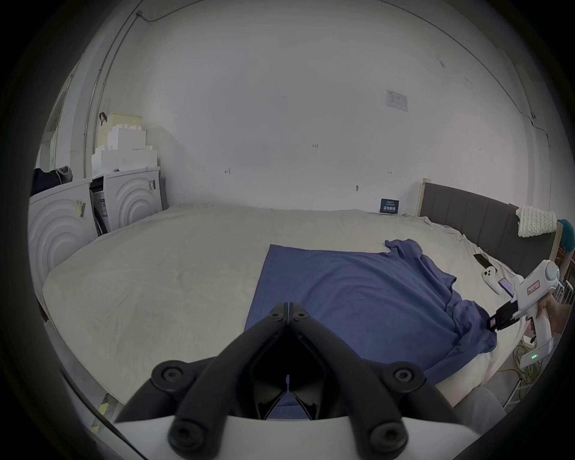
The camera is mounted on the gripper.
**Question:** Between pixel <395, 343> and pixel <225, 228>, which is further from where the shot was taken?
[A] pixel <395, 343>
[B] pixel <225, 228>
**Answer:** [B] pixel <225, 228>

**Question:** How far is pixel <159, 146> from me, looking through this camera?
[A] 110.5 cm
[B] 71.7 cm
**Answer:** [A] 110.5 cm

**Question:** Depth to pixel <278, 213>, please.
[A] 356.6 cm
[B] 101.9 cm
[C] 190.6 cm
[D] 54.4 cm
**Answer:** [B] 101.9 cm

